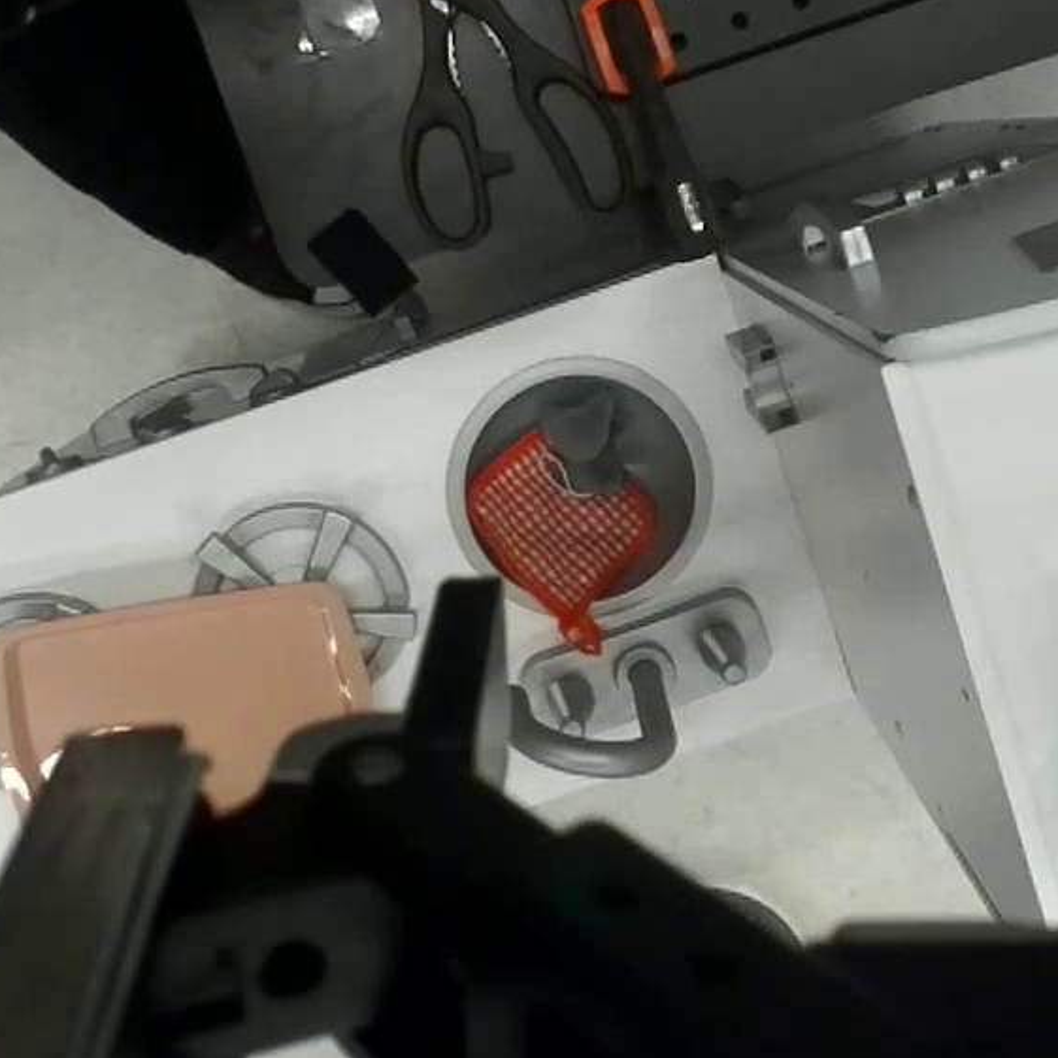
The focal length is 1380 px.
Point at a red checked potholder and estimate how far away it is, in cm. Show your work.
Position in the image: (559, 538)
Edges: (469, 491), (621, 575)
Size in the image = √((621 - 469)² + (575 - 491)²) = 174 px
Actual size ≈ 11.0 cm
Distance from the camera = focal length · actual size / size in the image = 1380 · 11.0 / 174 = 87.2 cm
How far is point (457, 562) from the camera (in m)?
0.860
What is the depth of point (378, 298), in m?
0.569
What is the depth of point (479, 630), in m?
0.141
